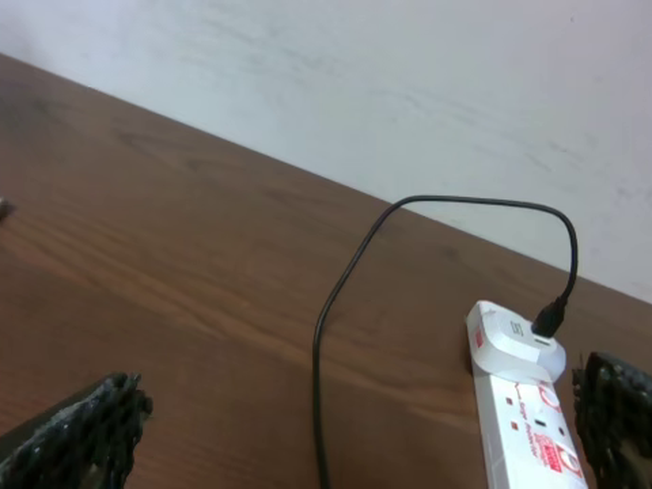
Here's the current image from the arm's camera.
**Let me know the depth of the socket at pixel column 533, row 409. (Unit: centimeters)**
31.7cm, roughly.

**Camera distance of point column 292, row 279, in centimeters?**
Estimated at 40.6cm.

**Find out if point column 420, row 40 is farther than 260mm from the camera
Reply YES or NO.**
YES

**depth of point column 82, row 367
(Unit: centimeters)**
I'd estimate 27.3cm.

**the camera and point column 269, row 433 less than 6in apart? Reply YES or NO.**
NO

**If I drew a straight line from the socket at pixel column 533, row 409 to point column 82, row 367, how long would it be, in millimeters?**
~307mm

